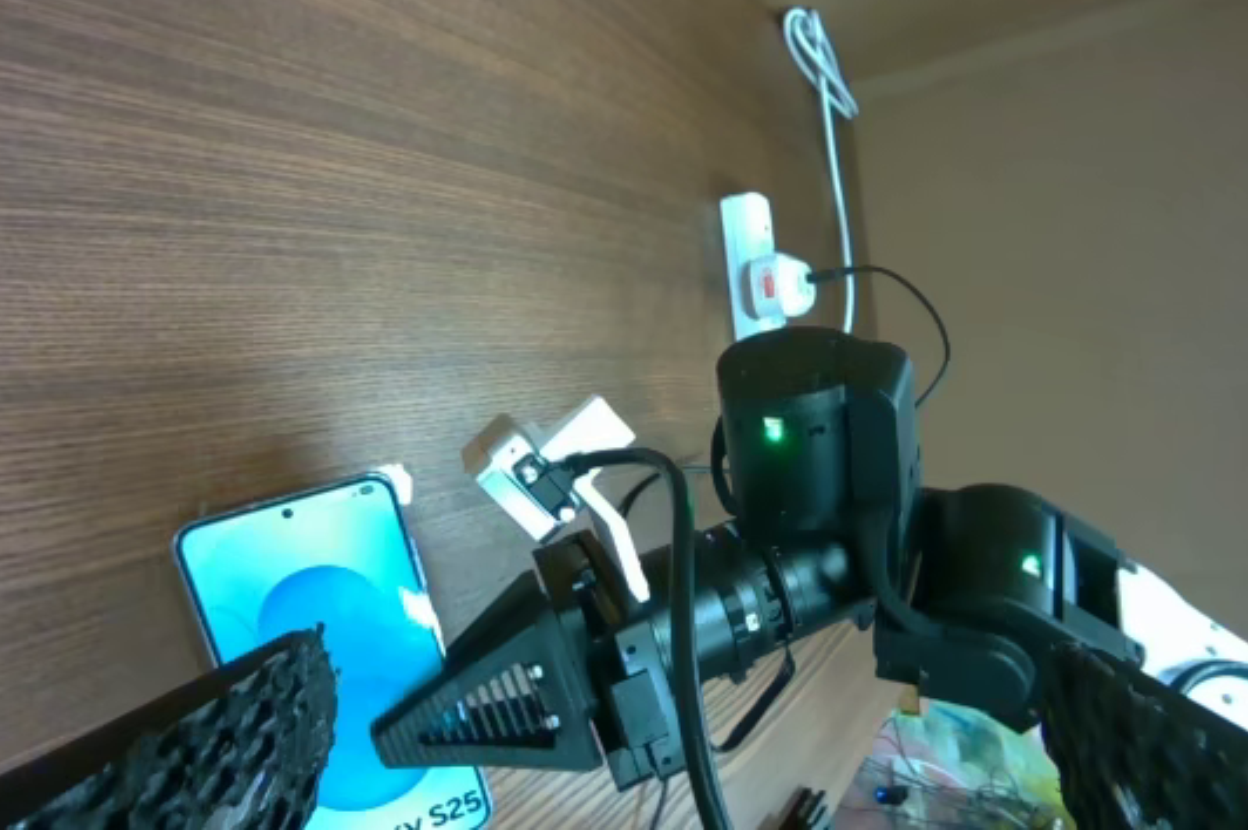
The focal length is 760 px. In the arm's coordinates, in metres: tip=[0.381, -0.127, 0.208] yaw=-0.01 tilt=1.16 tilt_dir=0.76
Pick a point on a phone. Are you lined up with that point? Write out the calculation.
Phone: pixel (299, 561)
Spot straight below the gripper: (7, 625)
Error right in the picture ≈ 0.074 m
Error up in the picture ≈ 0.021 m
Picture right, in the arm's axes = (cos(yaw), sin(yaw)) = (cos(-0.01), sin(-0.01)) = (1.000, -0.010)
Picture up, in the arm's axes = (-sin(yaw), cos(yaw)) = (0.010, 1.000)
Move = error right * picture right + error up * picture up = 0.074 * (1.000, -0.010) + 0.021 * (0.010, 1.000) = (0.074, 0.020) m
Target = tip + move = (0.381, -0.127) + (0.074, 0.020) = (0.455, -0.107) m
Length of the move = sqrt(0.074^2 + 0.020^2) = 0.077 m
Lined up (within 0.02 m)? 0.077 >= 0.02, so no
